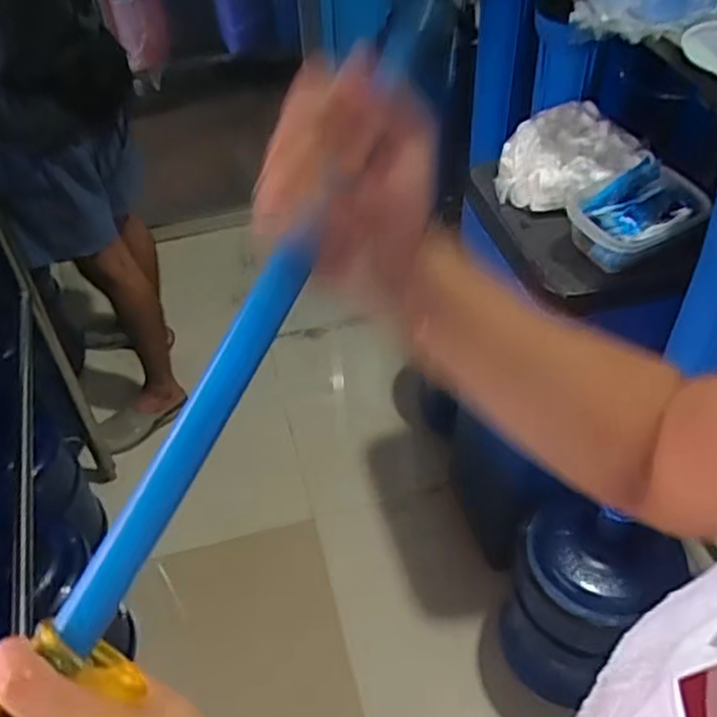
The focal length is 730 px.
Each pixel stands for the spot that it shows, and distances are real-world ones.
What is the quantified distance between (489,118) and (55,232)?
34.80 inches

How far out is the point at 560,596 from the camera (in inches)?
44.30

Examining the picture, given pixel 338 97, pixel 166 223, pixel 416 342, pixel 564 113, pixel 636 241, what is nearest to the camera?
pixel 338 97

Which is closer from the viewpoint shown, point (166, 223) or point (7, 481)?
point (7, 481)

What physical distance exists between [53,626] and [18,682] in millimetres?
37

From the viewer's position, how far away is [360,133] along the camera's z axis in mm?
334

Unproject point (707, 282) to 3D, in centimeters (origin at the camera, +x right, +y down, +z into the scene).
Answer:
(43.2, -9.4, 90.2)

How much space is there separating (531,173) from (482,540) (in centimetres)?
79.0

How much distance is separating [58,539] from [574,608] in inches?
33.70

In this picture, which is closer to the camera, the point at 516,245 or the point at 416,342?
the point at 416,342

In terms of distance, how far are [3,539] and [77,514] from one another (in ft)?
0.71

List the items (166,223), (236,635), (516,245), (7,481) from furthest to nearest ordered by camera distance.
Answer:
(166,223), (236,635), (7,481), (516,245)

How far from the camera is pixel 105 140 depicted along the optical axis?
4.283 ft

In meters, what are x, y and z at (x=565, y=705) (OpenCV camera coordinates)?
(0.375, 0.629, 1.320)

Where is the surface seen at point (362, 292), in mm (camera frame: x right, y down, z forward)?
(2, -34, 374)

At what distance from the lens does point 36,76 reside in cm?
117.3

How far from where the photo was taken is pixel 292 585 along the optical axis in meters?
1.56

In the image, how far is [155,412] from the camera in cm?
177.6

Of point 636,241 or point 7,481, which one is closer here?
point 636,241

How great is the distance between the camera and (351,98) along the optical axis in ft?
1.07

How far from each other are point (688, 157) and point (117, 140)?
3.283ft

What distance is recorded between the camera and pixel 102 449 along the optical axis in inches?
66.44

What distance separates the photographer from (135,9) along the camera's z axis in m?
2.50
